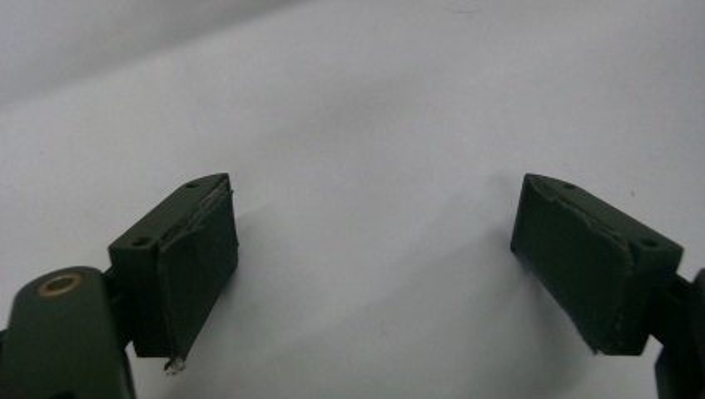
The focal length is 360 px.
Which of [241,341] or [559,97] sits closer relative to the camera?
[241,341]

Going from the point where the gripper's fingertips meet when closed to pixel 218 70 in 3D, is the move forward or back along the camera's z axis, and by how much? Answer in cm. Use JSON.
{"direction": "forward", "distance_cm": 2.3}

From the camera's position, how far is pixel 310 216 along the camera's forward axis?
0.11 meters

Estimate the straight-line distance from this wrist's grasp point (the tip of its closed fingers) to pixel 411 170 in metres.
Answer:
0.02

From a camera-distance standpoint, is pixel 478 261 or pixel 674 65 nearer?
pixel 478 261

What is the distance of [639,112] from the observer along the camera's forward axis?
0.426 feet

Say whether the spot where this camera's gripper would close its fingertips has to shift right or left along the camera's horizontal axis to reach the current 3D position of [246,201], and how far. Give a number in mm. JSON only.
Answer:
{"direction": "left", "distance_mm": 43}

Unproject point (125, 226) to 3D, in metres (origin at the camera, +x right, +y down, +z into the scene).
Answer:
(-0.070, 0.008, 0.110)

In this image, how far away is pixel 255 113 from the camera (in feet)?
0.42

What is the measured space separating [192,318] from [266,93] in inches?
3.38

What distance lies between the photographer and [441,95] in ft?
0.43

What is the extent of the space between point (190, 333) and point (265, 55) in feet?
0.35

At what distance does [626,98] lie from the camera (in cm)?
13.2

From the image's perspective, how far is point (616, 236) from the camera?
6.6cm

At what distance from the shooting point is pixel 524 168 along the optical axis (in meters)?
0.12

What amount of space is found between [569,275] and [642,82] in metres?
0.10

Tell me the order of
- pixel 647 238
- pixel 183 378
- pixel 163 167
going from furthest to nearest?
pixel 163 167 → pixel 183 378 → pixel 647 238

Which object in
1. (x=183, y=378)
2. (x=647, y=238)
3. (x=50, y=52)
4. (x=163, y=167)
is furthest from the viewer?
(x=50, y=52)

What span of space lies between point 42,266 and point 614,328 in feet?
0.48

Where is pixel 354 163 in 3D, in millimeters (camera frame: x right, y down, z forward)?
(1, -12, 120)

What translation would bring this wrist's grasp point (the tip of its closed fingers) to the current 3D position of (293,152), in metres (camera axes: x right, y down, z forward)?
(-0.029, -0.023, 0.008)

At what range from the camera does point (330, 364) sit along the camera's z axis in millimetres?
95

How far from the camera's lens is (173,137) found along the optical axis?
0.407 feet

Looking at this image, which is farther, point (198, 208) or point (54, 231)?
point (54, 231)

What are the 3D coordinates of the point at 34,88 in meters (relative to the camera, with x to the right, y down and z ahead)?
(-0.118, -0.041, 0.133)

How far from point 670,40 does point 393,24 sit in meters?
0.11

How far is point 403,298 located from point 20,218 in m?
0.12
